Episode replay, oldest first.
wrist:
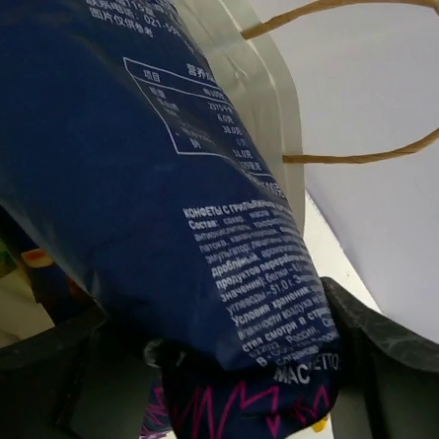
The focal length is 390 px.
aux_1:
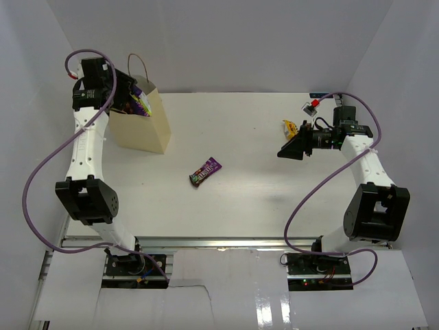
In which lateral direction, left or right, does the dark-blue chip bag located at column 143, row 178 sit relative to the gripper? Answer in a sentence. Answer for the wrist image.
In the photo, the dark-blue chip bag located at column 143, row 178 is found to the left of the gripper.

